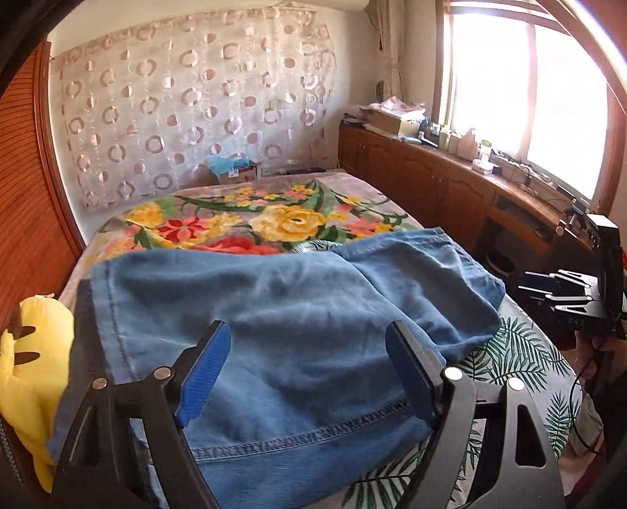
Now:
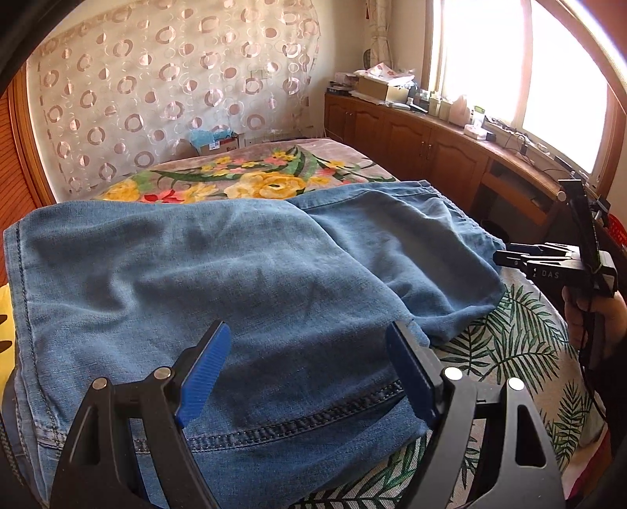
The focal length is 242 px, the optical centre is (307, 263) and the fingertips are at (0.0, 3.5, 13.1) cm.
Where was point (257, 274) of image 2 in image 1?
[327, 316]
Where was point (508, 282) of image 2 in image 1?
[505, 316]
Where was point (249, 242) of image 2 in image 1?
[316, 290]
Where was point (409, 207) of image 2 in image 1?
[428, 257]
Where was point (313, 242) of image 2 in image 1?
[361, 290]
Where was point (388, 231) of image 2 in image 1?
[412, 278]
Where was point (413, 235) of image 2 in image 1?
[432, 281]
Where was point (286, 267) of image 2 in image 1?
[347, 311]
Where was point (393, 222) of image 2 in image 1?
[416, 270]
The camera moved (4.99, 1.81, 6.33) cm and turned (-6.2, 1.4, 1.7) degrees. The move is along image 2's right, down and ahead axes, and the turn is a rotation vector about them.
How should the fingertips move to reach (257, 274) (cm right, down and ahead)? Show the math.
Same point in image 1: (327, 316)
Lens distortion: small
Without the rotation = (327, 316) rotated by (6.2, -1.4, -1.7) degrees = (322, 289)
Shift in x = 322 - 257 = 65 px
Pixels from centre = 322 - 307 = 15 px
Depth = (focal length · move right - pixels from centre · move ahead) / shift = (242 · 4.99 - 15 · 6.33) / 65 = (1207.58 - 94.95) / 65 = 1112.63 / 65 = 17.1 cm
Right of the camera = (x - centre x) · depth / focal length = (257 - 307) · 17.1 / 242 = -3.5 cm
Down from the camera = (y - centre y) · depth / focal length = (274 - 263) · 17.1 / 242 = 0.8 cm
Offset = (right, down, depth) - fingertips = (-3.5, 0.8, 17.1) - (0.0, 3.5, 13.1) = (-3.5, -2.7, 4.0) cm
Would closing now pinch that exact spot? no
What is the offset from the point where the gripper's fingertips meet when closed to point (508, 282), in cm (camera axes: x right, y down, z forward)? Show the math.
Same point in image 1: (505, 316)
Lens distortion: too large to triangulate
Estimated depth ≈ 22.0 cm
Right of the camera ≈ 24.5 cm
Down from the camera ≈ 2.4 cm
Offset = (right, down, depth) - fingertips = (24.5, 2.4, 22.0) - (0.0, 3.5, 13.1) = (24.5, -1.1, 8.9) cm
Would closing now pinch that exact spot? no
